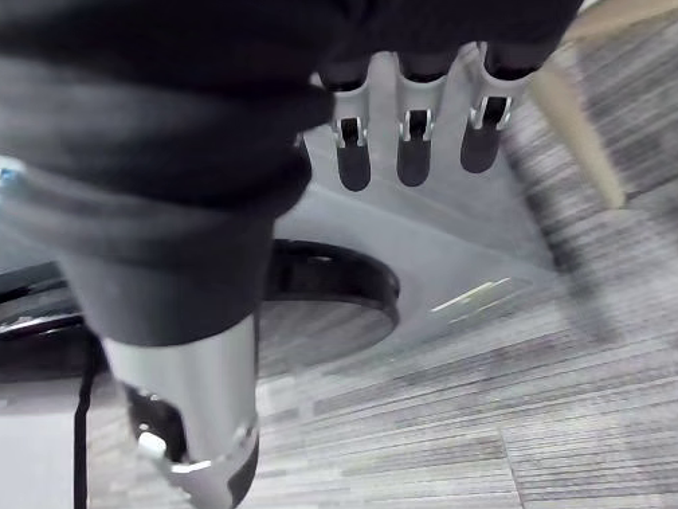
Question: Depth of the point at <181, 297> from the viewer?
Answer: approximately 68 mm

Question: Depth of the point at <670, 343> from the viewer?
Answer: approximately 467 mm

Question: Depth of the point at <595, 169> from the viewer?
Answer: approximately 420 mm

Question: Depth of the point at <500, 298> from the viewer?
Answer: approximately 557 mm

